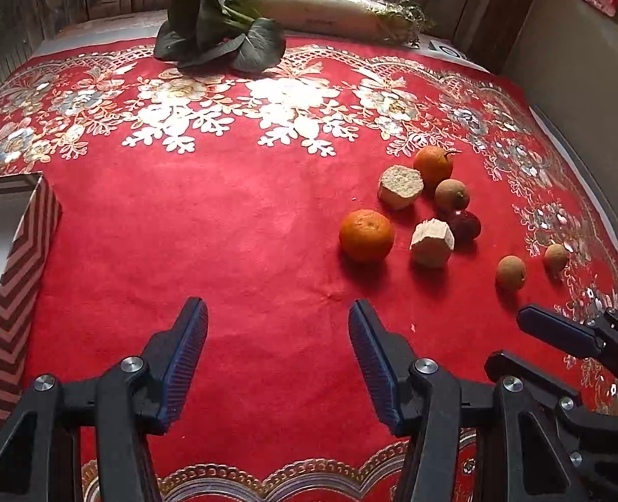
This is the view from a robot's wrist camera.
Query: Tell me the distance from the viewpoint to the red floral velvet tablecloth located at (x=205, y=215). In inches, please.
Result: 7.2 in
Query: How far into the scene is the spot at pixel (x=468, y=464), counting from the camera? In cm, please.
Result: 12.9 cm
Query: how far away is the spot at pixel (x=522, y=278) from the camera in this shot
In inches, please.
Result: 7.2 in
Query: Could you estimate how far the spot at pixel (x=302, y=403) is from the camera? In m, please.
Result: 0.138 m
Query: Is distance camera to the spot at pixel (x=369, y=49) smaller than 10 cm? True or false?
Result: false
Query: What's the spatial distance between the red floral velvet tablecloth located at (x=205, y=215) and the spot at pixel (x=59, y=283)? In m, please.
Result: 0.101 m
